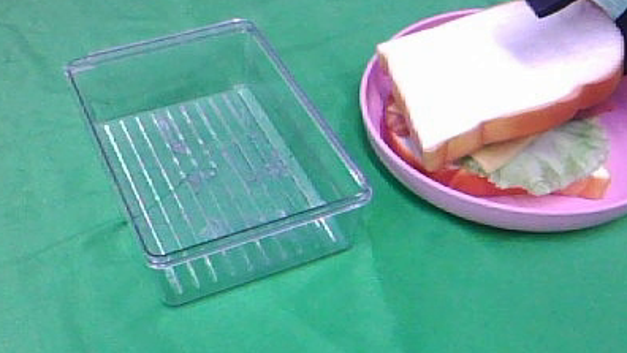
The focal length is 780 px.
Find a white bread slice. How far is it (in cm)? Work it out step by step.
Pixel: (501, 73)
Edge pixels: (402, 108), (618, 32)
Span in pixels = sqrt((618 - 402)^2 + (108 - 32)^2) = 229 px
Physical span ≈ 13.8 cm
Distance from the camera = focal length * physical span / span in pixels = 780 * 13.8 / 229 = 47.0 cm
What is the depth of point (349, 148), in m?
0.53
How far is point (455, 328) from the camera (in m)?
0.43
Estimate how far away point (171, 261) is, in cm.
40.9
